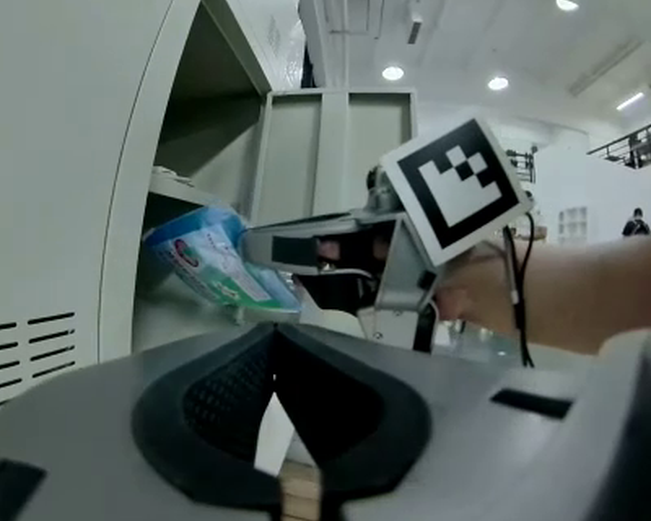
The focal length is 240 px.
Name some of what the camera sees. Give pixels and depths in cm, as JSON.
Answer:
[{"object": "packet", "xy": [214, 261], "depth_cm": 20.0}]

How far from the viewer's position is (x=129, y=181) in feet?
0.41

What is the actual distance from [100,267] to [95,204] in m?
0.04

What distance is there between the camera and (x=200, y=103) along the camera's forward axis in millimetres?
417

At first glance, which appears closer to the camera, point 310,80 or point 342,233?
point 342,233

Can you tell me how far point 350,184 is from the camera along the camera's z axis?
0.38m

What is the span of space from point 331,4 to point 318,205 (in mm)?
5079

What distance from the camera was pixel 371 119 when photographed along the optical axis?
0.36 m

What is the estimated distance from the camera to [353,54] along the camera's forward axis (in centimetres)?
443.5

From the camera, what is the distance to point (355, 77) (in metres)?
5.18

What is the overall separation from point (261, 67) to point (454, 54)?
6132mm

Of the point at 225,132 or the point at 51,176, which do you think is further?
the point at 225,132

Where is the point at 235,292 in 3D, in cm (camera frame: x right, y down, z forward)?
(-8.3, 3.2, 22.3)

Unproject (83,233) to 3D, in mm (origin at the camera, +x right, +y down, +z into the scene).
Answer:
(-136, -8, 99)

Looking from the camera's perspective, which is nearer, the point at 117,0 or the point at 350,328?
the point at 117,0

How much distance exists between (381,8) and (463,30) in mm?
1657

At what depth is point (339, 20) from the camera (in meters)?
3.35

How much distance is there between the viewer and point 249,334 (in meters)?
0.10
